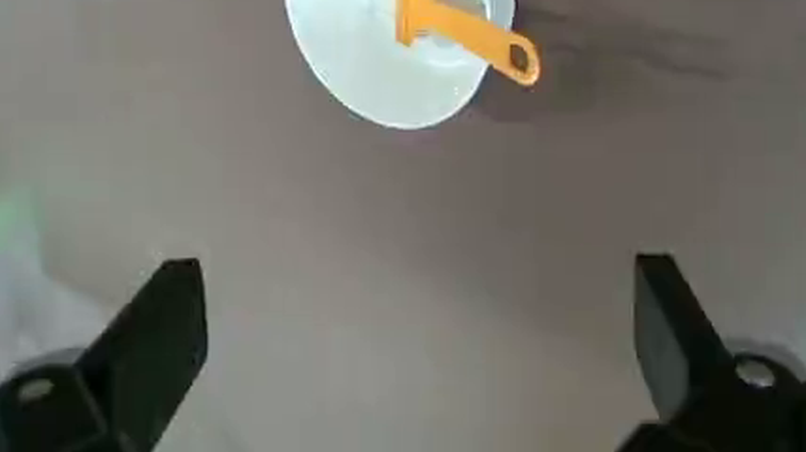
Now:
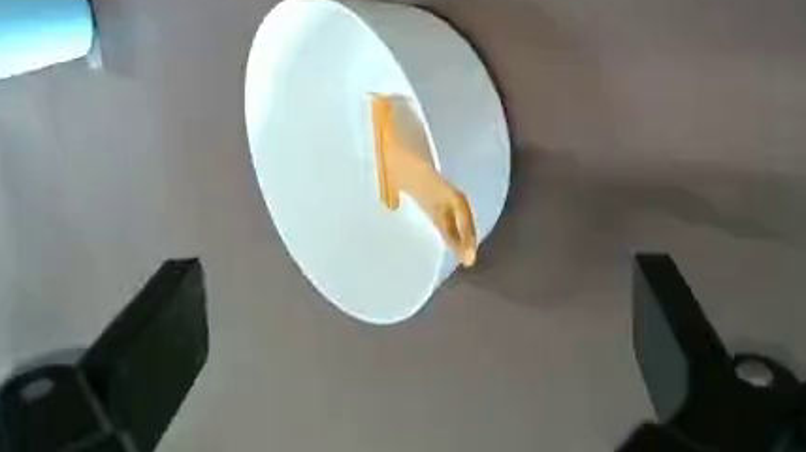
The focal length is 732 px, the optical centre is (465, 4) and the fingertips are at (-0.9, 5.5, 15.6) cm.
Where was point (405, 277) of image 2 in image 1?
[423, 97]
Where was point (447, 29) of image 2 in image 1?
out of view
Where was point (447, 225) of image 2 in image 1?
[510, 59]
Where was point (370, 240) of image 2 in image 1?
[387, 67]
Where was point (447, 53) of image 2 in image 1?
out of view
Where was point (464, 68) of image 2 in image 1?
out of view
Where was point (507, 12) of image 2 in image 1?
out of view
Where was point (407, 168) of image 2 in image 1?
[442, 16]
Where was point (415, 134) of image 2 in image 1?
out of view
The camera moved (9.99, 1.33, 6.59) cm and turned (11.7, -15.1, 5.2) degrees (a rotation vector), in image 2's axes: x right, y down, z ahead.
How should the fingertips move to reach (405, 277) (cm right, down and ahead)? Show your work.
In image 1: (423, 97)
Lens distortion: small
Corrected for the turn = (423, 97) rotated by (-11.7, 15.1, -5.2) degrees = (638, 254)
Shift in x = 638 - 405 = 233 px
Pixels from centre = 638 - 465 = 173 px
Depth = (focal length · move right - pixels from centre · move ahead) / shift = (732 · 9.99 - 173 · 6.59) / 233 = (7312.68 - 1140.07) / 233 = 6172.61 / 233 = 26.5 cm
Right of the camera = (x - centre x) · depth / focal length = (405 - 465) · 26.5 / 732 = -2.2 cm
Down from the camera = (y - centre y) · depth / focal length = (277 - 4) · 26.5 / 732 = 9.9 cm
From the fingertips = (right, down, depth) - fingertips = (-2.2, 9.9, 26.5) - (-0.9, 5.5, 15.6) = (-1.3, 4.4, 10.9) cm
Would closing now pinch that exact spot? no
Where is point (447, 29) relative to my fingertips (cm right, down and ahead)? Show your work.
In image 1: out of view, so can't triangulate
Depth ≈ 26.1 cm
Right of the camera = (x - centre x) · depth / focal length = (447 - 465) · 26.1 / 732 = -0.6 cm
Down from the camera = (y - centre y) · depth / focal length = (29 - 4) · 26.1 / 732 = 0.9 cm
From the fingertips = (right, down, depth) - fingertips = (-0.6, 0.9, 26.1) - (-0.9, 5.5, 15.6) = (0.3, -4.6, 10.5) cm
Would closing now pinch that exact spot? no
